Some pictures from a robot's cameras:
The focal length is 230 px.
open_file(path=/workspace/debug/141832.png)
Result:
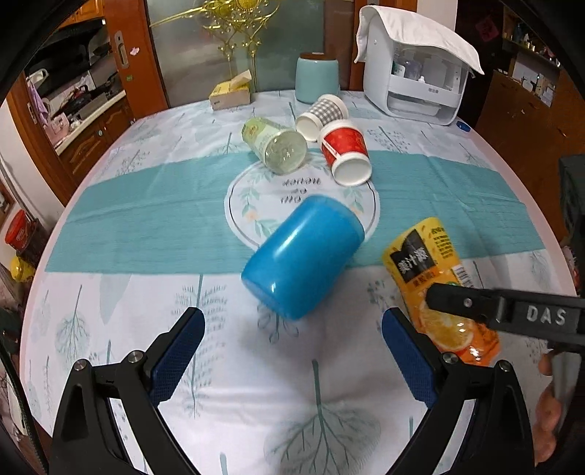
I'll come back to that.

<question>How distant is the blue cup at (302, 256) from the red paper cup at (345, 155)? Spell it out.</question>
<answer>Six inches.</answer>
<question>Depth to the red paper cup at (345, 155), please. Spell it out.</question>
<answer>Ten inches.</answer>
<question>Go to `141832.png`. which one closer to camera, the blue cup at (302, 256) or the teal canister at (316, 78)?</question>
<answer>The blue cup.</answer>
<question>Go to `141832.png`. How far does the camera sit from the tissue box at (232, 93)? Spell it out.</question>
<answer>Eighteen inches.</answer>
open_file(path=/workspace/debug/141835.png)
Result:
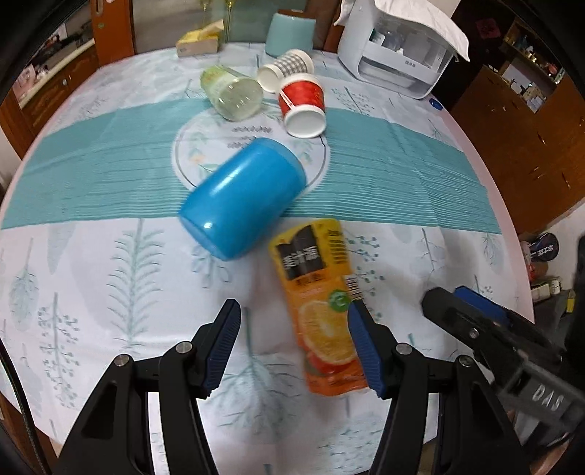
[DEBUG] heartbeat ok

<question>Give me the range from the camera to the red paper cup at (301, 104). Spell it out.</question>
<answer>Nine inches.</answer>
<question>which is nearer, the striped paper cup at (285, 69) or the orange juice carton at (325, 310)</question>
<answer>The orange juice carton.</answer>
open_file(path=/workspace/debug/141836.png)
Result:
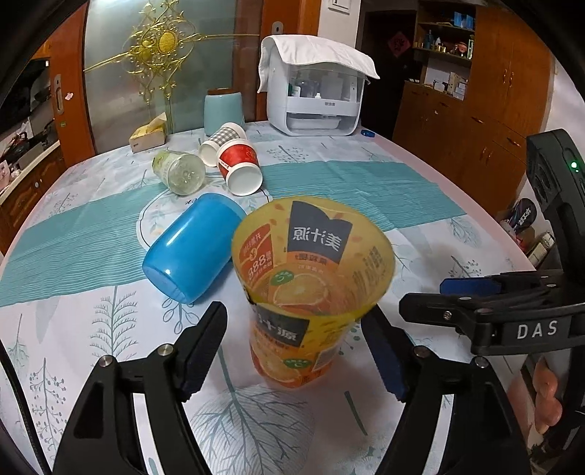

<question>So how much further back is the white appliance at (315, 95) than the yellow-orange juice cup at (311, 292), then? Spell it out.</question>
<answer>Fifteen inches.</answer>
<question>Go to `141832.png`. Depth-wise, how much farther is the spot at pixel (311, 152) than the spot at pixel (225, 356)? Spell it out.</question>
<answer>Six inches.</answer>
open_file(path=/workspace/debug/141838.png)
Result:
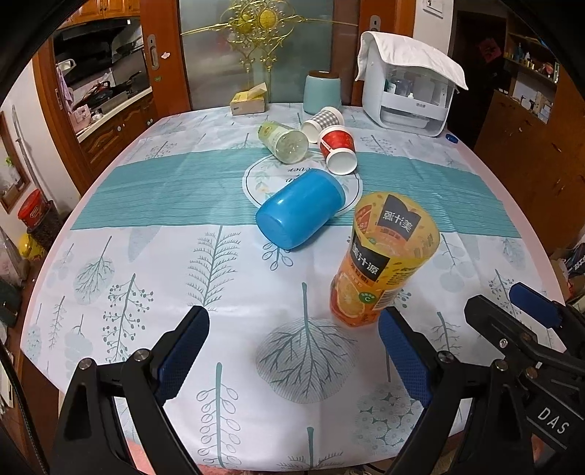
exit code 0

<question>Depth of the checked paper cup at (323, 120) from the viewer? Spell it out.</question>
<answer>Sixteen inches.</answer>
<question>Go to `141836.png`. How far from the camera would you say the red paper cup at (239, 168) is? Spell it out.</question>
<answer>Eleven inches.</answer>
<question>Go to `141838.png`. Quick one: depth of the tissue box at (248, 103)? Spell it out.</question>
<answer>Twenty-two inches.</answer>
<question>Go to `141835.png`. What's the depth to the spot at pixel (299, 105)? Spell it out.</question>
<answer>Nine inches.</answer>
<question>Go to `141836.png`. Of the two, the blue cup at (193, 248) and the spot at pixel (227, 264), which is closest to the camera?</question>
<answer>The blue cup at (193, 248).</answer>
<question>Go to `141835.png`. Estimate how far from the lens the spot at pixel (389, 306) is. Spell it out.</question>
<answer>Eight inches.</answer>
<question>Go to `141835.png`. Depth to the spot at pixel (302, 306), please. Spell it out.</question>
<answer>Six inches.</answer>
